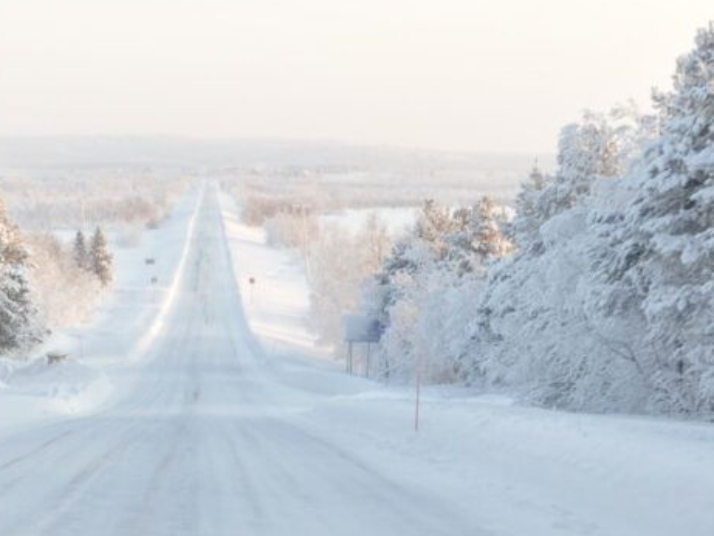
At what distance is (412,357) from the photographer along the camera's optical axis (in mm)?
68691

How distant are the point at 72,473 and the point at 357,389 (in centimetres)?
4307

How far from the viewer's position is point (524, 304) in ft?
140

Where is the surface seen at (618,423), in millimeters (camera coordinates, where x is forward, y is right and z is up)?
(19755, 4090, -2461)

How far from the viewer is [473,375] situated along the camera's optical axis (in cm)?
5882

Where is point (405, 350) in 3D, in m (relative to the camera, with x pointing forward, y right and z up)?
(70.79, 2.70, -4.80)

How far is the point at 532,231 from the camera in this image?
48.5 metres

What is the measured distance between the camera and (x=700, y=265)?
31.5 metres

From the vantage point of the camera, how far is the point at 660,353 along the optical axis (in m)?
36.3

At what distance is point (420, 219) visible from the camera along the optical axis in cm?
8097

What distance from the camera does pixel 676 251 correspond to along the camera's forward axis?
103ft

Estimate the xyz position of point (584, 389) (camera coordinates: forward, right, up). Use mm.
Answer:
(38922, 7030, -3801)

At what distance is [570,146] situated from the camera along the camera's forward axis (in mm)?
45683

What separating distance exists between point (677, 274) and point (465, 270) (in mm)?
30522
